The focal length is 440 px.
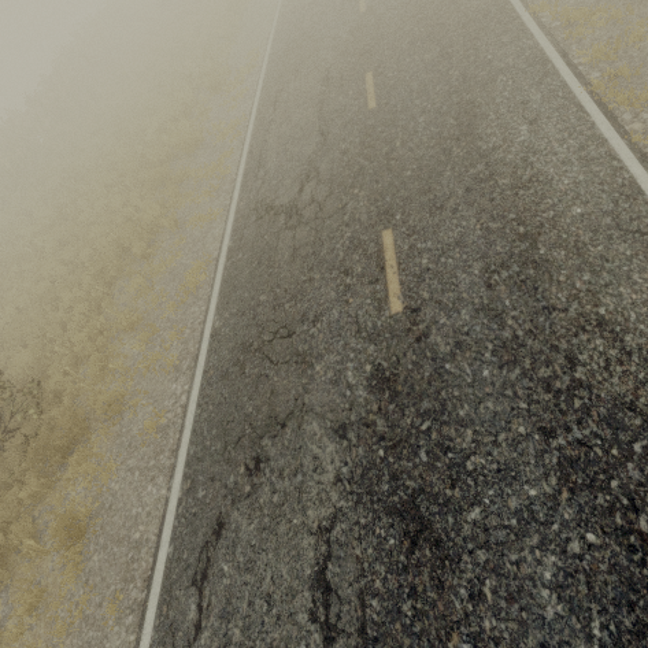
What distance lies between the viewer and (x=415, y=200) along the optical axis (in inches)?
295

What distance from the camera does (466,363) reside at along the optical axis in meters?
5.49

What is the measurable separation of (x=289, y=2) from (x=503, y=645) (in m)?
20.9

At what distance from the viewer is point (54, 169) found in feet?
58.1

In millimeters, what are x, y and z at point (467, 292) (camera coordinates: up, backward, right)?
(444, -6050, 1997)

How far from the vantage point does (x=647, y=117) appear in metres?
6.67

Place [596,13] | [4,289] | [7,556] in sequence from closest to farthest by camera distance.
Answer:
[7,556] < [596,13] < [4,289]

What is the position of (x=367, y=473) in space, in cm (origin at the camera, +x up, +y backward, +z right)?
(-177, -529, 52)

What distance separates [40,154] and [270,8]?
1279 cm

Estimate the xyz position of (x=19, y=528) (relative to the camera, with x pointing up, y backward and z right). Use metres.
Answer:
(-3.32, -7.33, -4.96)

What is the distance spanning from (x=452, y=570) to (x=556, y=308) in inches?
127

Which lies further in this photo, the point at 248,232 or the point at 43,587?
the point at 248,232

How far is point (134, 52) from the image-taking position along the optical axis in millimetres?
24848

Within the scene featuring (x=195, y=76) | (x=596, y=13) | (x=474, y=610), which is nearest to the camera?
(x=474, y=610)

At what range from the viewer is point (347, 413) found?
19.2 ft

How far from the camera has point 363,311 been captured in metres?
6.66

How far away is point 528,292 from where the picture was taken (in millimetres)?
5676

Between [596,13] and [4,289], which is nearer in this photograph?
[596,13]

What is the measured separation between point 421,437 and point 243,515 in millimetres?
2515

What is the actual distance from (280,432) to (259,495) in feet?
2.76

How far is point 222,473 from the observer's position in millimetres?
6273

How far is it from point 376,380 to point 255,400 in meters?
1.95

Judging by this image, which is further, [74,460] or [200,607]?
[74,460]
